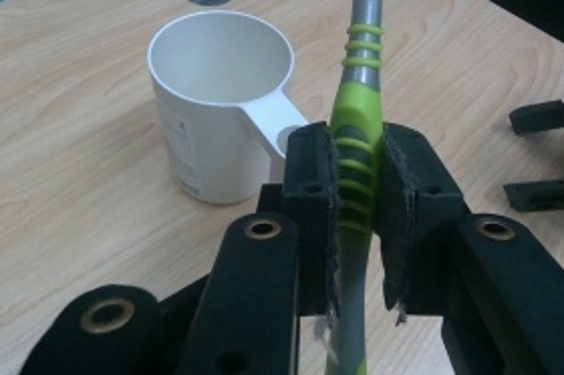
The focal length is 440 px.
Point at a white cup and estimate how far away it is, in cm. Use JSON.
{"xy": [222, 55], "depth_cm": 26.5}
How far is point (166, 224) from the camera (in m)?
0.268
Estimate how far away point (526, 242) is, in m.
0.069
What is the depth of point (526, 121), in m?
0.359
